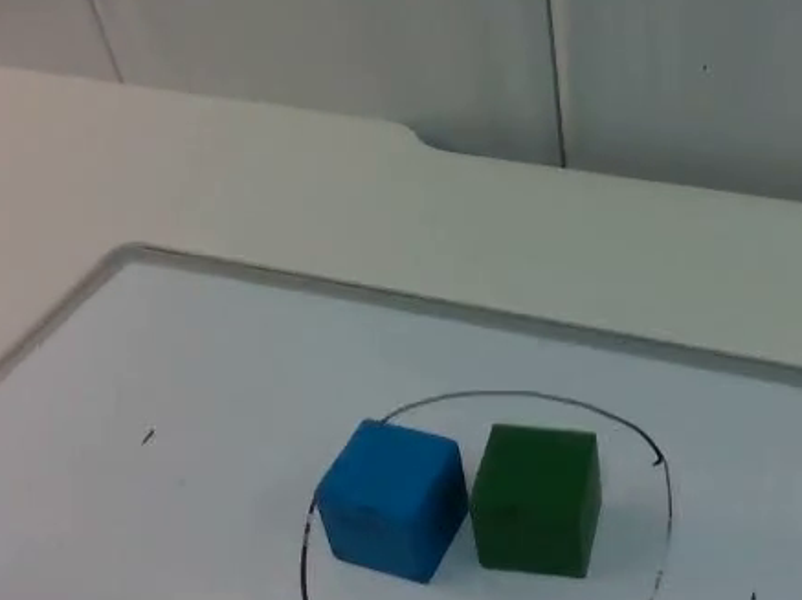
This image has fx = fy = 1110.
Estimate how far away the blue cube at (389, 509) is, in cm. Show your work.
True size ≈ 6.6 cm
Opposite edges: (374, 567), (412, 429)
Size in the image = √((412 − 374)² + (567 − 429)²) = 143 px
Distance from the camera = focal length × true size / size in the image = 1110 × 6.6 / 143 = 51.2 cm
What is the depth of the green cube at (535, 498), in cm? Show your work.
True size ≈ 6.5 cm
Opposite edges: (529, 570), (542, 430)
Size in the image = √((542 − 529)² + (570 − 430)²) = 141 px
Distance from the camera = focal length × true size / size in the image = 1110 × 6.5 / 141 = 51.2 cm
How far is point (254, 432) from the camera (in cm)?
60.2
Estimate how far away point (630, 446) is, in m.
0.577
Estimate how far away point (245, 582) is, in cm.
52.5
